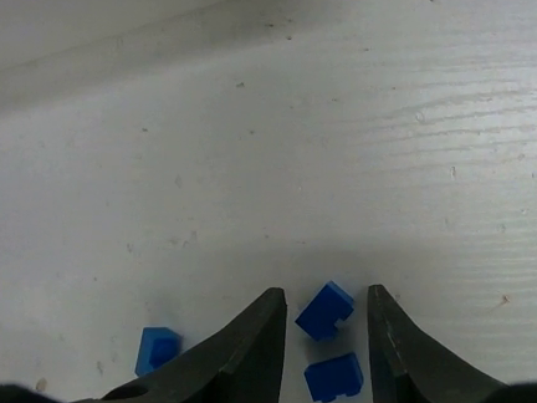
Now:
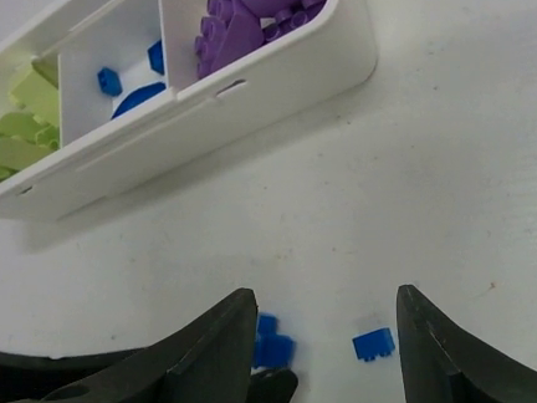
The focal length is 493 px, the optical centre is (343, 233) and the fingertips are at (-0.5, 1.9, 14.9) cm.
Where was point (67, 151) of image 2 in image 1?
out of view
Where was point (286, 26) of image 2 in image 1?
out of view
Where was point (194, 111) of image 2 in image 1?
out of view
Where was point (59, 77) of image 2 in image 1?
out of view
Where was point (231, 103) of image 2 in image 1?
out of view
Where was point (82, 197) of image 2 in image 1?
out of view
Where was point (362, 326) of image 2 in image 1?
[316, 352]
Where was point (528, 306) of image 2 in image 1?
out of view
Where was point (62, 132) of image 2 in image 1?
out of view
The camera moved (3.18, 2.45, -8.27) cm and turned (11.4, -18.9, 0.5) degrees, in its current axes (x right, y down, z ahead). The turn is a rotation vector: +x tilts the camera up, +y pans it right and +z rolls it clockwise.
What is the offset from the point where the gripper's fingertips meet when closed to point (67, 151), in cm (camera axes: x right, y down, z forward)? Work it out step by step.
In image 1: out of view, so can't triangulate
Depth by eye ~ 24.2 cm
Right of the camera ~ -13.7 cm
Down from the camera ~ -4.1 cm
Offset = (right, down, depth) - fingertips = (-13.7, -4.1, 24.2) - (-0.5, 1.9, 14.9) = (-13.2, -6.0, 9.3) cm
Between the fingers? no
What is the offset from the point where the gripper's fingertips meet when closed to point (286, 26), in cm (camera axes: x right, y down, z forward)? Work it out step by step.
In image 1: out of view, so can't triangulate
Depth by eye ~ 23.8 cm
Right of the camera = (x - centre x) * depth / focal length = (286 - 343) * 23.8 / 493 = -2.8 cm
Down from the camera = (y - centre y) * depth / focal length = (26 - 233) * 23.8 / 493 = -10.0 cm
Offset = (right, down, depth) - fingertips = (-2.8, -10.0, 23.8) - (-0.5, 1.9, 14.9) = (-2.3, -11.9, 8.9) cm
Between the fingers? no
